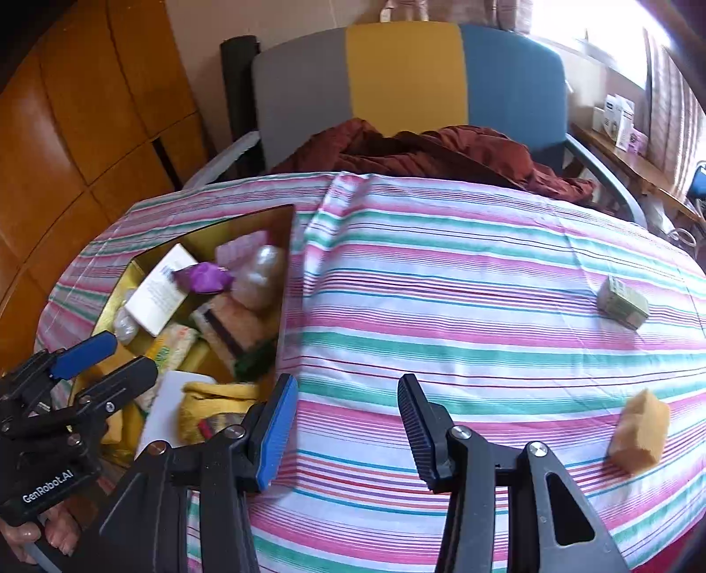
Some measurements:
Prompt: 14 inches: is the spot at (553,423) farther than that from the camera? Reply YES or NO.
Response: NO

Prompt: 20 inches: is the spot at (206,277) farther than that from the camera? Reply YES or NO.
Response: NO

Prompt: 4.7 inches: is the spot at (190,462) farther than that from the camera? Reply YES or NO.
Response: NO

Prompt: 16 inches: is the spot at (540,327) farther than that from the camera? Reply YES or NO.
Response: NO

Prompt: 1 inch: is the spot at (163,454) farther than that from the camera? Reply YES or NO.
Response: YES

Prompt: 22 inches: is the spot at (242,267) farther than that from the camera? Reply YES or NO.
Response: NO

